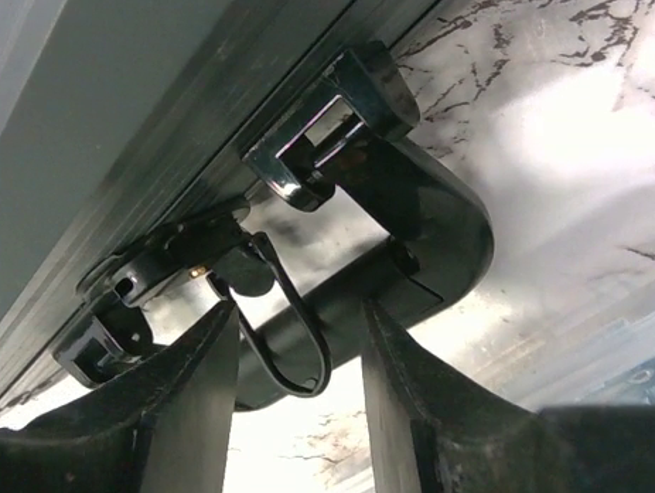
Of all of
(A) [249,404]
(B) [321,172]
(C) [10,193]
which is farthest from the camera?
(A) [249,404]

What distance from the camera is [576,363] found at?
14.9 cm

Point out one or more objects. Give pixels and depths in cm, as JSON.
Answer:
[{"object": "handle", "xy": [432, 228], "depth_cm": 13.1}]

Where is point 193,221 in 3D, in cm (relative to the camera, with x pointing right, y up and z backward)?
(-3.5, 0.6, -14.3)

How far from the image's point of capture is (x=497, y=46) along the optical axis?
0.440ft

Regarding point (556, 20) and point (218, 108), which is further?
point (556, 20)

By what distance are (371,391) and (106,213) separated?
2.49 inches

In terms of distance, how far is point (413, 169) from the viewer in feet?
0.396

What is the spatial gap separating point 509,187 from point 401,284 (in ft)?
0.123

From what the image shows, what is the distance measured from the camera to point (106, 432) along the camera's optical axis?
64mm

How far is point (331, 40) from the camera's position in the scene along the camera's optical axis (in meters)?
0.095

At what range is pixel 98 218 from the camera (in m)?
0.102

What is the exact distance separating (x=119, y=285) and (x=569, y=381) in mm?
121

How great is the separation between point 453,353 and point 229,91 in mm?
112

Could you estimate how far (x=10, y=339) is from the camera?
14.0 cm

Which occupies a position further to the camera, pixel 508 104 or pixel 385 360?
pixel 508 104

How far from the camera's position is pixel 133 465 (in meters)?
0.065

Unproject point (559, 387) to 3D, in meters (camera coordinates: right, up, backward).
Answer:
(0.064, -0.039, -0.154)
